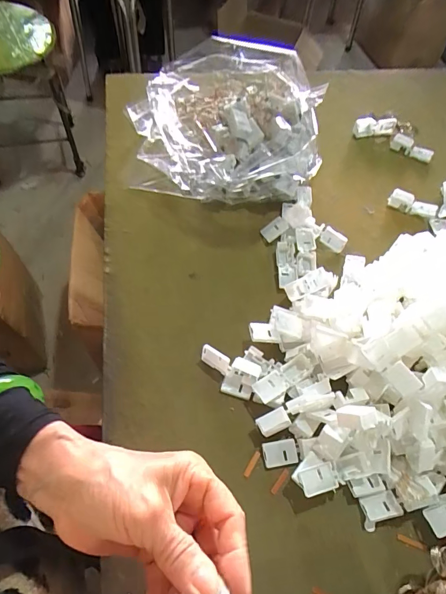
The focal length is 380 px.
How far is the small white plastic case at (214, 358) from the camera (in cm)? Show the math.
Endpoints: (201, 350), (230, 369)
Actual size ≈ 3.1 cm
Size in pixels = √((230 - 201)² + (369 - 350)²) = 35 px
Depth = focal length · actual size / size in pixels = 380 · 3.1 / 35 = 33.7 cm
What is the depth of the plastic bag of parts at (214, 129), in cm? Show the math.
Endpoints: (125, 113), (316, 113)
Actual size ≈ 22.1 cm
Size in pixels = 316 - 125 = 191 px
Depth = focal length · actual size / size in pixels = 380 · 22.1 / 191 = 44.0 cm
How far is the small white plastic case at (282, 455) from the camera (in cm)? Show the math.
Endpoints: (262, 457), (298, 450)
Actual size ≈ 2.9 cm
Size in pixels = √((298 - 262)² + (457 - 450)²) = 37 px
Depth = focal length · actual size / size in pixels = 380 · 2.9 / 37 = 29.8 cm
